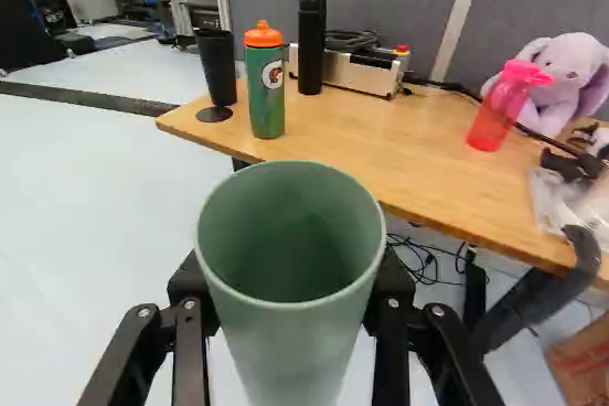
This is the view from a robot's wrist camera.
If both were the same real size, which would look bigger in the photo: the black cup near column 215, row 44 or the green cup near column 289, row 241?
the green cup

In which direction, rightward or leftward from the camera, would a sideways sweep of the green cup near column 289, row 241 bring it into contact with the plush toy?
rightward

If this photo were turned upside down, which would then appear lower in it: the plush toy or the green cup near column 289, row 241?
the plush toy

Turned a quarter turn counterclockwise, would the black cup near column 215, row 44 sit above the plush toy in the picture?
no

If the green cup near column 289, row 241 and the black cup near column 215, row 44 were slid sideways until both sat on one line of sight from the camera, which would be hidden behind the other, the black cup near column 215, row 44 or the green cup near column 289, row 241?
the black cup

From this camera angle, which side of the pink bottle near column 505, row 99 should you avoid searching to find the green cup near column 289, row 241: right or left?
right

